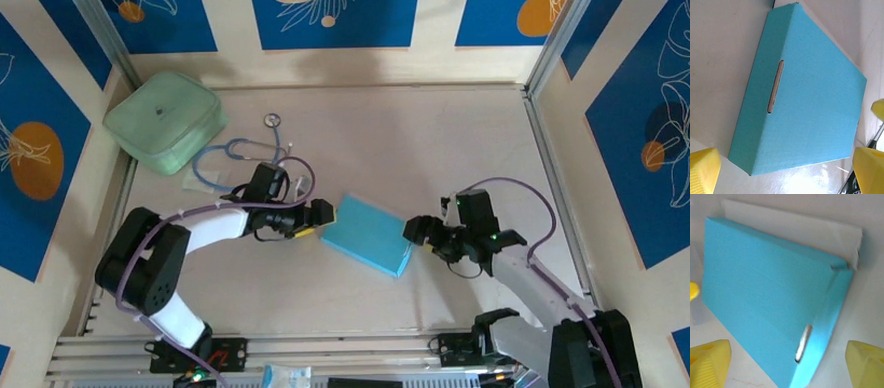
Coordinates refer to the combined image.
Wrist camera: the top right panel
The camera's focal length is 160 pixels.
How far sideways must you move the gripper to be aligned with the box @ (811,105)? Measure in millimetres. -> right: 24 millimetres
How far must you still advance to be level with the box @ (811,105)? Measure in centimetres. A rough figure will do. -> 6 centimetres
